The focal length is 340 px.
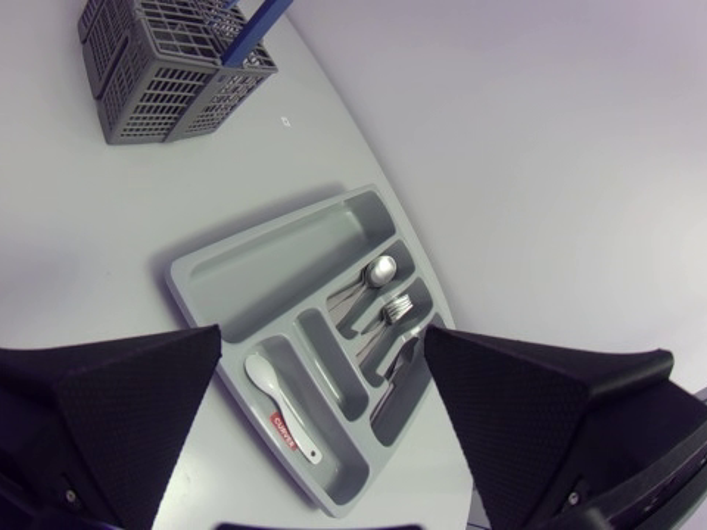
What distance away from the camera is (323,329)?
1.081 feet

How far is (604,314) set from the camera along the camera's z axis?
59.1 cm

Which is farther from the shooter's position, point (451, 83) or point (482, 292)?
point (482, 292)

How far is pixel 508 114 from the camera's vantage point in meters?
0.575

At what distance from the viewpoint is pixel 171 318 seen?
0.245m

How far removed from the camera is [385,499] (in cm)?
35.4

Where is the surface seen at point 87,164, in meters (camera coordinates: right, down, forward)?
(-0.232, -0.087, 0.216)

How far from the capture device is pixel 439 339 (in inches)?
3.78

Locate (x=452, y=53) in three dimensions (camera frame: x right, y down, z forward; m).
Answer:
(0.218, -0.436, 0.578)

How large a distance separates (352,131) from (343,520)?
0.687 m

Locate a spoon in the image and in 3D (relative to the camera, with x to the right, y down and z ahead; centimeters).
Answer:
[370,280], at (2.5, 2.2, 48.6)

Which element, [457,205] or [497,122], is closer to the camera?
[497,122]

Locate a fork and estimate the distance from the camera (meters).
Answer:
(394, 312), 0.501 meters

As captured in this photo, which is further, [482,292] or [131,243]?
[482,292]

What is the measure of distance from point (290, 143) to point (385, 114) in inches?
12.22

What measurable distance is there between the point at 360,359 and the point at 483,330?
44.3 centimetres

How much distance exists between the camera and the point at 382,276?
1.624 ft

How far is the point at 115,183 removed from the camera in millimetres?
236

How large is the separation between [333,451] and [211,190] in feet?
1.000
